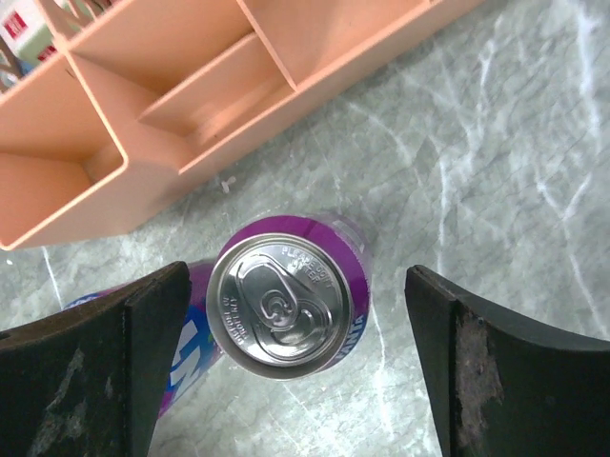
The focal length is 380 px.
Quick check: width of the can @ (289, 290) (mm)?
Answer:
61 millimeters
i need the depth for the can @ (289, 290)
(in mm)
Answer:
133 millimeters
